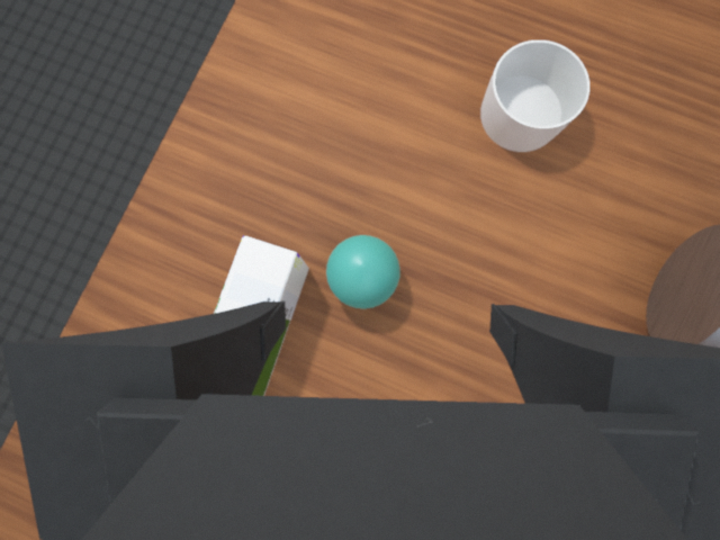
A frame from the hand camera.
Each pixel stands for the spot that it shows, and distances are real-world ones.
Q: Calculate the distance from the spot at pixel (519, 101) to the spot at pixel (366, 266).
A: 0.147 metres
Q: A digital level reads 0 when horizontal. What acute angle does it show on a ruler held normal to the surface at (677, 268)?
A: 0 deg
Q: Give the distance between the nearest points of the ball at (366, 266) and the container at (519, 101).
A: 0.095 metres
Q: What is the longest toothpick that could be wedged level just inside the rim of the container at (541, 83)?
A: 0.050 metres
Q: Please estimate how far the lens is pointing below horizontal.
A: 81 deg
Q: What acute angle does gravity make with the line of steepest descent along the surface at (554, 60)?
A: 2 deg
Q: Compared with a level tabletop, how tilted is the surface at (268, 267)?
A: 0 deg
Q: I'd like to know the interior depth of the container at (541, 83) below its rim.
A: 0.030 metres
